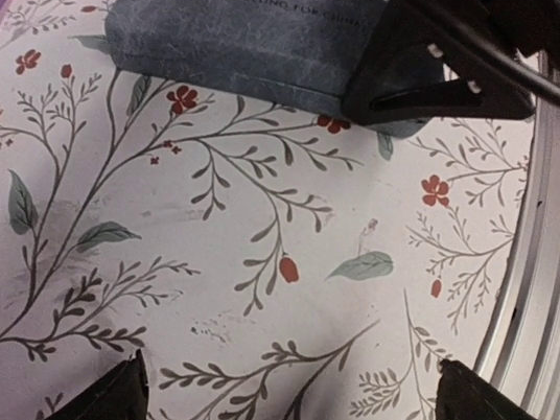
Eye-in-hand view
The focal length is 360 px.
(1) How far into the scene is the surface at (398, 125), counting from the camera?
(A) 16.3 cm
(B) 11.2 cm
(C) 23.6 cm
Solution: (A)
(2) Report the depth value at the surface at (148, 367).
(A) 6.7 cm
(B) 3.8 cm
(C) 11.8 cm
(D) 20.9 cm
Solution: (C)
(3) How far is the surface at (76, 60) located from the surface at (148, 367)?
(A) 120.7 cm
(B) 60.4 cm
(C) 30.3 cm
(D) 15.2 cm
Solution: (D)
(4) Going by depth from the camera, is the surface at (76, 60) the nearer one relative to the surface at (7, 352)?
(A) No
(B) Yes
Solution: (A)
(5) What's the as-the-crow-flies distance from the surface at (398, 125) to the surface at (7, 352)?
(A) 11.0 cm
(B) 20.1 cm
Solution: (B)
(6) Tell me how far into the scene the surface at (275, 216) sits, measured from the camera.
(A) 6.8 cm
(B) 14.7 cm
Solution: (B)
